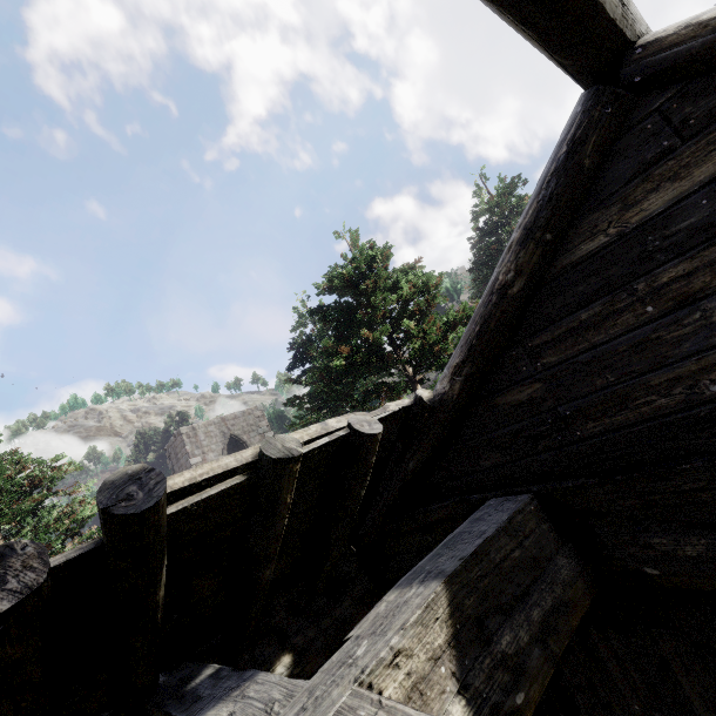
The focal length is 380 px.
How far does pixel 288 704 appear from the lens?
5.51 feet

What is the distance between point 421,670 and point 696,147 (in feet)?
10.9

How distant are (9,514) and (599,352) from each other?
527 inches

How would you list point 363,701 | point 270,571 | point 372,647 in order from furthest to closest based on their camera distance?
point 270,571
point 372,647
point 363,701

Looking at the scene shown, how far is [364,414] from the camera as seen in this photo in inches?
131

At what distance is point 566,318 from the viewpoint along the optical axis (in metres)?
2.92

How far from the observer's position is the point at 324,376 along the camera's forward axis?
10.3m

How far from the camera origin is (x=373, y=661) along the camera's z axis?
165cm

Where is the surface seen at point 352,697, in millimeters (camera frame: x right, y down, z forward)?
(-22, 1349, 1501)

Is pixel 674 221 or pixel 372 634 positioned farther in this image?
pixel 674 221

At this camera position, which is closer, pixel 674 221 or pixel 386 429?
pixel 674 221

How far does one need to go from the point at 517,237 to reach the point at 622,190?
711 mm

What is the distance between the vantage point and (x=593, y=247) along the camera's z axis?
2749 millimetres

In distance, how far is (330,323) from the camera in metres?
10.8

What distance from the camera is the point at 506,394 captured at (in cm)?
332

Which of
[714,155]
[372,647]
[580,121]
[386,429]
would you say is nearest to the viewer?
[372,647]

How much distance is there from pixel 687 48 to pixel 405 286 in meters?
7.24

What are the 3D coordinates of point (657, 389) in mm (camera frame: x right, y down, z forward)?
(2020, 205, 2552)

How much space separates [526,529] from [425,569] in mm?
860

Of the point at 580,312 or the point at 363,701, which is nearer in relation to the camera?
the point at 363,701

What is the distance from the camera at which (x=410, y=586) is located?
2215 millimetres

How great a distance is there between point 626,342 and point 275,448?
2.53 metres

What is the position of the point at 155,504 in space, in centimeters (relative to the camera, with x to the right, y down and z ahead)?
(-88, 63, 162)
